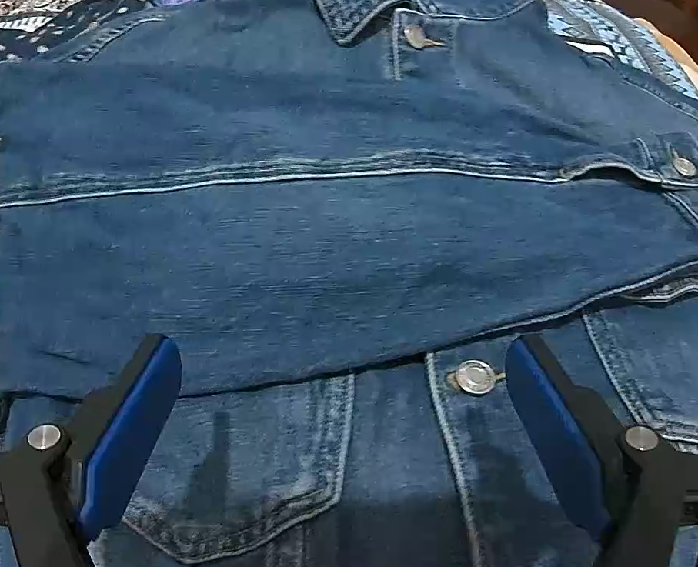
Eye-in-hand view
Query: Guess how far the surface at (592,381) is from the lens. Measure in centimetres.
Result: 17.9
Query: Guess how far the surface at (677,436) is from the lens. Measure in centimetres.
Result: 15.2
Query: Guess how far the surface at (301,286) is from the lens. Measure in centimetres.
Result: 19.0
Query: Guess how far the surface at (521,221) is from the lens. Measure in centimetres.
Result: 21.8
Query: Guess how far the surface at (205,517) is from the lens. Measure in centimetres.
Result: 14.5
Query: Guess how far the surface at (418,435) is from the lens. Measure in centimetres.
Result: 16.5
